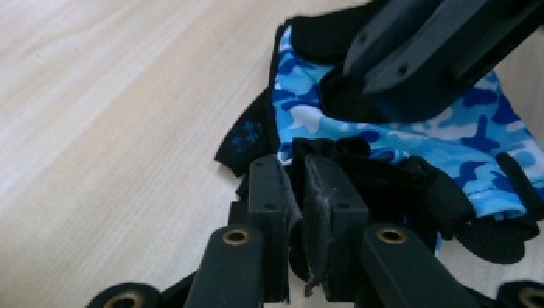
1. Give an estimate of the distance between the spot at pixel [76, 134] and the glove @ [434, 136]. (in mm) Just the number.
151
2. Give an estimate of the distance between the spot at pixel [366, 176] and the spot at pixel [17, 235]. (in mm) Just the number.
132
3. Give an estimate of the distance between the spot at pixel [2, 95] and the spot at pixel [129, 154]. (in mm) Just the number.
83
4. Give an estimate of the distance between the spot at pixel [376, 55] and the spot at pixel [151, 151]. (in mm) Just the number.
101
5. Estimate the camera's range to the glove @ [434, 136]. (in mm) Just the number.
116
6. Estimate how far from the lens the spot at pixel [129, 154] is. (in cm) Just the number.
14.7
